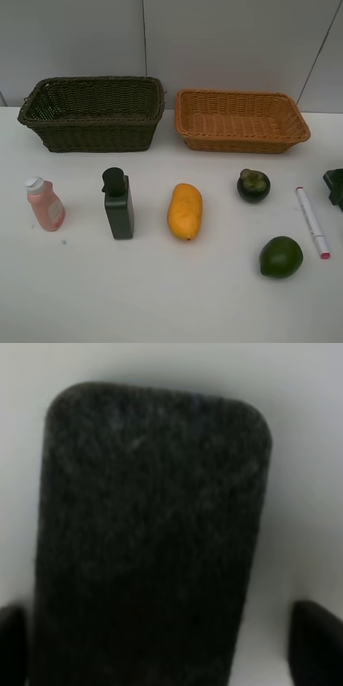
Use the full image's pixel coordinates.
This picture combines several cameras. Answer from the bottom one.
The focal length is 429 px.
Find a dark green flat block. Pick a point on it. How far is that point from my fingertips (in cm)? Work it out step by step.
Where the fingertips would meet: pixel (161, 628), depth ~ 12.0 cm
Dark green flat block: pixel (151, 506), depth ~ 10.7 cm
Forward = object depth - fingertip depth = 10.7 - 12.0 = -1.3 cm
Right of the fingertips ~ -0.3 cm
Down from the fingertips ~ -3.3 cm
Straight-line distance = sqrt(forward**2 + right**2 + down**2) = sqrt((-1.3)**2 + (-0.3)**2 + (-3.3)**2) = 3.6 cm
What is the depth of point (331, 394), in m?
0.119
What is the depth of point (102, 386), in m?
0.102
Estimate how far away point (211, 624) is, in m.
0.116
